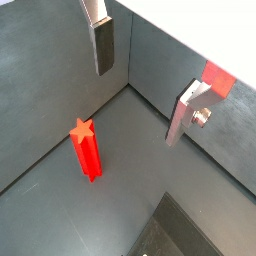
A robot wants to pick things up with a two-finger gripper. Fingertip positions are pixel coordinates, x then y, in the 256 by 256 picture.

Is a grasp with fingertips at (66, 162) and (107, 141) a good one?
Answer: Yes

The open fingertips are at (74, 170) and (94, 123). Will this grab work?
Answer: Yes

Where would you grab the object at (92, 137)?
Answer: [[68, 154], [103, 138]]

